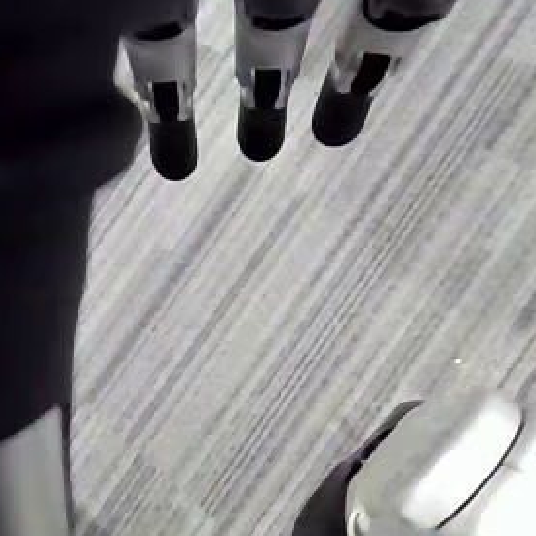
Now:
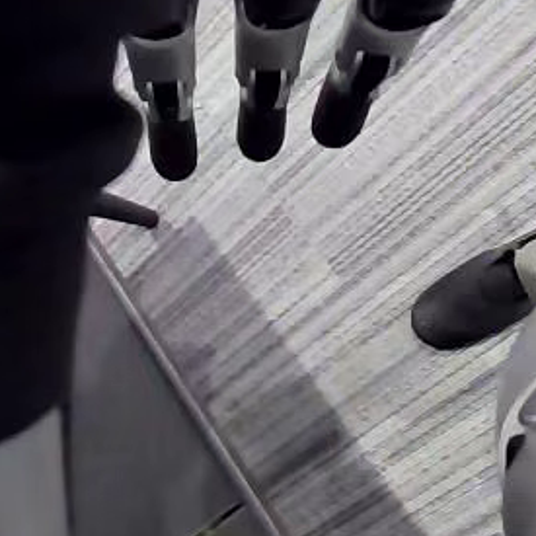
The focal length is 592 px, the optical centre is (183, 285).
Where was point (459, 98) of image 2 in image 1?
[275, 326]
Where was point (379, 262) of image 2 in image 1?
[248, 494]
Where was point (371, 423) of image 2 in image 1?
out of view
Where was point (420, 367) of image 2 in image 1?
out of view
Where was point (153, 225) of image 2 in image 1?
hidden
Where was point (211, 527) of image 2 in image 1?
out of view
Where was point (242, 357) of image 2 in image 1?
out of view
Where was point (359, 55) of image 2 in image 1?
on the gripper
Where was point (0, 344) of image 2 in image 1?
on the gripper
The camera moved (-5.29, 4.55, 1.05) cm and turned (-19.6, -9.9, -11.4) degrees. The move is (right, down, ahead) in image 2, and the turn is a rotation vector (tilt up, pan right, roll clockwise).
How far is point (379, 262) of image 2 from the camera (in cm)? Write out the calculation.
In image 1: (248, 494)
Lens distortion: small
With the camera's turn undone = (248, 494) rotated by (19.6, 9.9, 11.4) degrees = (325, 305)
Parallax in x = 325 - 379 = -54 px
Pixels from centre = 325 - 183 = 142 px
Depth = (focal length * move right - pixels from centre * move ahead) / parallax = (592 * (-5.29) - 142 * 1.05) / (-54) = (-3131.68 - 149.1) / (-54) = -3280.78 / (-54) = 60.8 cm
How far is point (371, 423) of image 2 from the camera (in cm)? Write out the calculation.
In image 1: out of view, so can't triangulate
Depth by eye ≈ 61.5 cm
